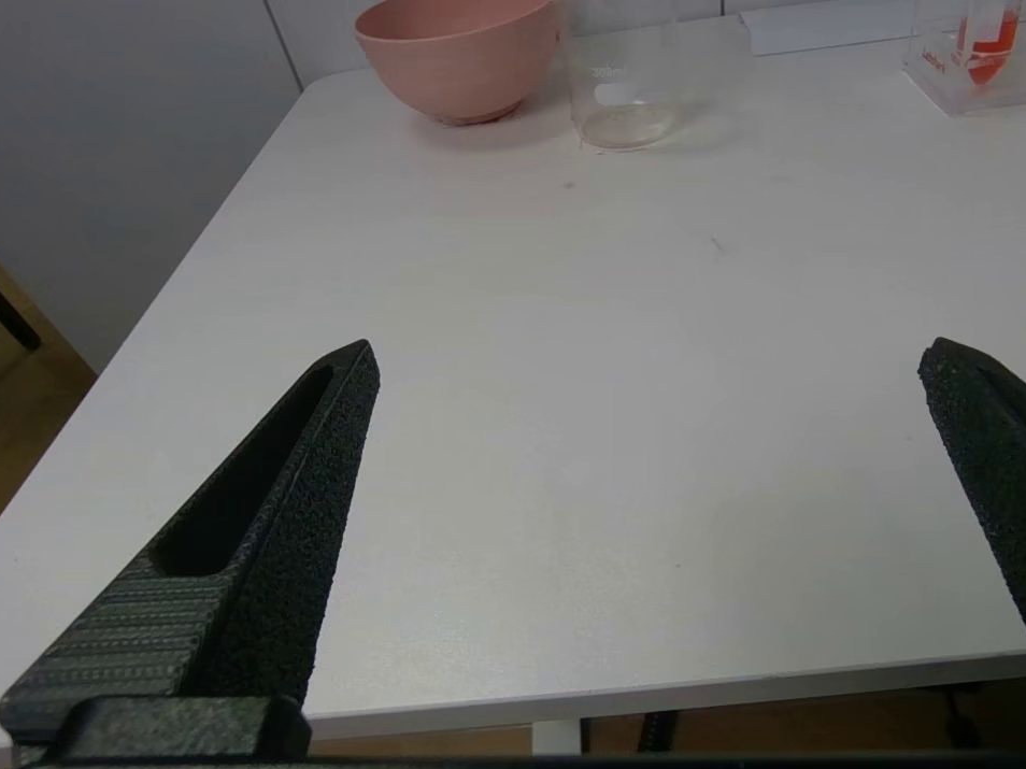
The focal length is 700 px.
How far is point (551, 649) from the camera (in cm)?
22.1
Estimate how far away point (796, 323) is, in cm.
31.2
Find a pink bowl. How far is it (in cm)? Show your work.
Position in the image: (460, 52)
Endpoints: (370, 62), (550, 62)
Apparent size = 550 - 370 = 180 px
Real size ≈ 12.2 cm
Depth = focal length · real size / apparent size = 700 · 12.2 / 180 = 47.4 cm
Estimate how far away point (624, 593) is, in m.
0.231
